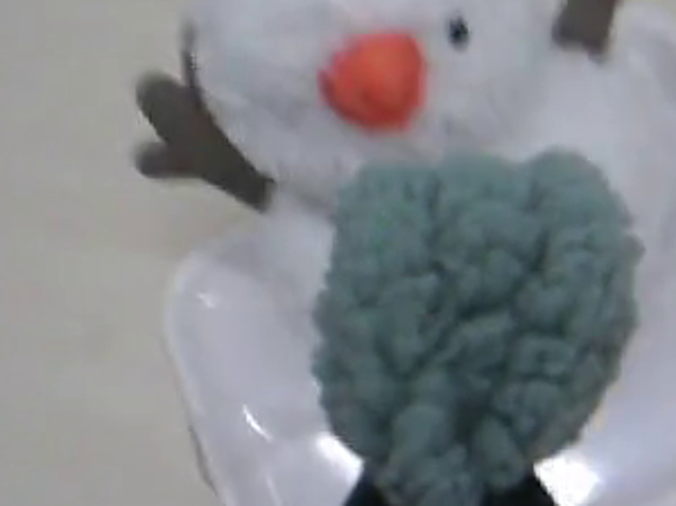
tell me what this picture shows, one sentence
A blurry close-up of a white plush snowman with an orange nose and brown arms by a glossy white tray, with a fluffy green bundle in front of it at the dark gripper tips.
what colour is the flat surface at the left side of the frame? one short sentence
The surface is beige.
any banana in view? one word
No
Would you say the spot at <243, 73> lies more than 50 cm from where the camera is?
No.
From the camera, how far is the snowman located at <362, 30>? Use a full sentence.
The camera is separated from the snowman located at <362, 30> by 32.8 cm.
Let me know whether the spot located at <475, 312> is farther from the camera than 22 cm.
No.
